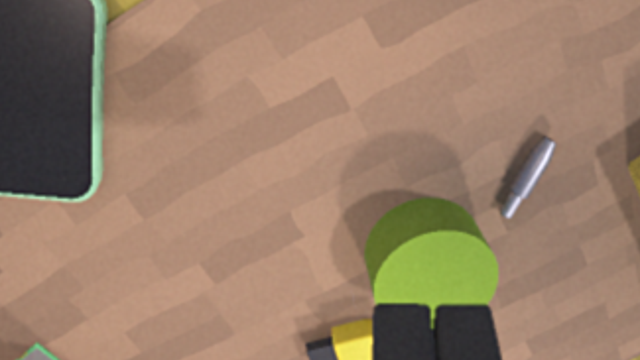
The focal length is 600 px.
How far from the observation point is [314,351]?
23.7cm

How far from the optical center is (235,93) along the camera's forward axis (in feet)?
0.647

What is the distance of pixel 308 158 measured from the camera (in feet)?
0.688

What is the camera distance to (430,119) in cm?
20.6

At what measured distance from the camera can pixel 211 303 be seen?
0.771ft

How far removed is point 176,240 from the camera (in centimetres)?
22.1

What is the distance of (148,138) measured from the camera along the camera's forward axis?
0.202 metres

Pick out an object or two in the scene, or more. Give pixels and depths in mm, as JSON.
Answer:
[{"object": "cylinder", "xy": [430, 256], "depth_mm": 203}, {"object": "plug", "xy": [528, 176], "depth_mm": 210}]

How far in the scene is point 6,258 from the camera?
0.218 m
